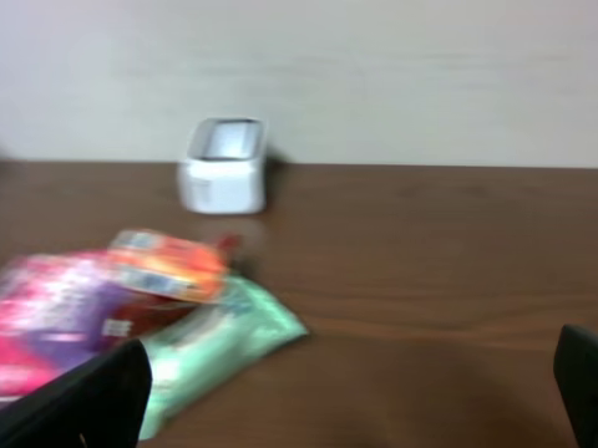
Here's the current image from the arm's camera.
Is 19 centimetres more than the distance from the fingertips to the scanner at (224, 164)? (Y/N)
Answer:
N
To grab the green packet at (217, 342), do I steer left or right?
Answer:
left
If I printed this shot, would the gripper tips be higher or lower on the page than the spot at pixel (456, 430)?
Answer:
higher
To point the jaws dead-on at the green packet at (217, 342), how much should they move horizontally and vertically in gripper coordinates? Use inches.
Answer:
left: 3.4 and down: 4.6
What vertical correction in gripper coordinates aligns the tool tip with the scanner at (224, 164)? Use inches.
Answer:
down: 2.4
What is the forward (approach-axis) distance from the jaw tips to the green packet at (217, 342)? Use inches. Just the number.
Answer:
5.6
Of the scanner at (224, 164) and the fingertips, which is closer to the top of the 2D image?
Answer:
the scanner at (224, 164)
